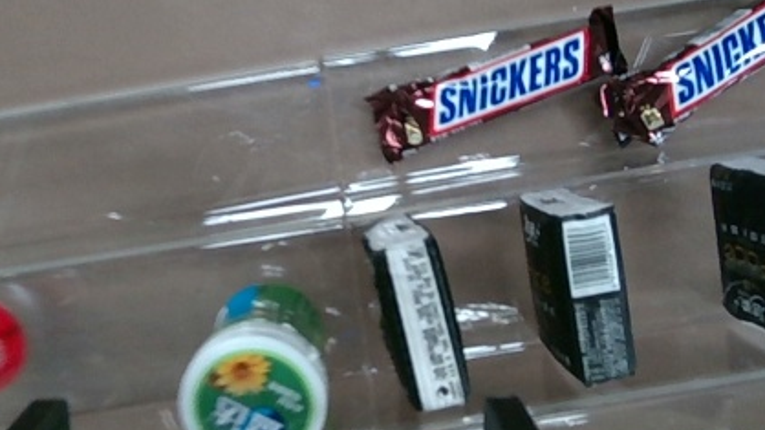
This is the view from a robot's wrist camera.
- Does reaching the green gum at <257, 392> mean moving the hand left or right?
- Left
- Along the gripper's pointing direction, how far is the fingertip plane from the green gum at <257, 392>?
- Around 10.3 centimeters
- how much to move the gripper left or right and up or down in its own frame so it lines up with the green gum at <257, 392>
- 1.7 centimeters left and 4.7 centimeters down
